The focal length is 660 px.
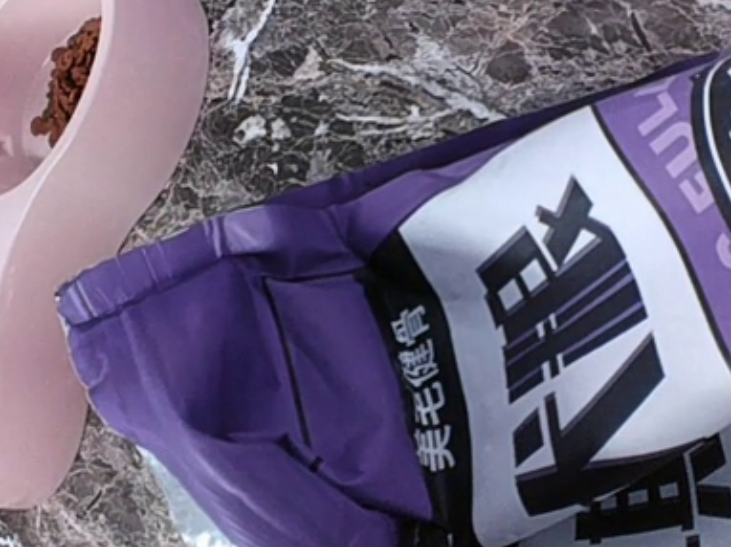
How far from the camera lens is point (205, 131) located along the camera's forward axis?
281mm

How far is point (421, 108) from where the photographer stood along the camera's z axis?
0.775 ft

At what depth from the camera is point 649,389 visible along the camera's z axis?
83 mm

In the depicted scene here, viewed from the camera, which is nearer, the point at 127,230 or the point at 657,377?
the point at 657,377

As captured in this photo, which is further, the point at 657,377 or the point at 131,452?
the point at 131,452

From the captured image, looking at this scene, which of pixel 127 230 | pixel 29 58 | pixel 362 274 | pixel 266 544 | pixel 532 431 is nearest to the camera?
pixel 266 544

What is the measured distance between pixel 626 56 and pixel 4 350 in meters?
0.278

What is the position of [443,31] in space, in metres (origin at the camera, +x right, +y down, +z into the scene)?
(0.029, -0.092, 0.236)

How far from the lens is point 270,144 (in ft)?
0.867

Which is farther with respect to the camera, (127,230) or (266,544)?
(127,230)

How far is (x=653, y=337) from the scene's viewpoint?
8.3 centimetres

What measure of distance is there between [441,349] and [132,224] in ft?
0.716

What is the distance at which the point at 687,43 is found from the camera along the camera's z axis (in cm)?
19.5

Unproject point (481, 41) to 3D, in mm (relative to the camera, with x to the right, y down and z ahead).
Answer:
(43, -85, 229)

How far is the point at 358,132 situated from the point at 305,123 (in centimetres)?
2.5

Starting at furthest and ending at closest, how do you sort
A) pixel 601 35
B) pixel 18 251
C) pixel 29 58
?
pixel 29 58 > pixel 18 251 > pixel 601 35

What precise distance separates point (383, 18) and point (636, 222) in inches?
7.49

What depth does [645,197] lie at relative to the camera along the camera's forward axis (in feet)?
0.283

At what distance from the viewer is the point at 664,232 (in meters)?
0.084

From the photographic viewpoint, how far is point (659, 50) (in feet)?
0.655

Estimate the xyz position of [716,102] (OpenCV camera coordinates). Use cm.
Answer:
(4.9, -2.3, 8.0)

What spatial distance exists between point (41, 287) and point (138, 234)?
0.052m
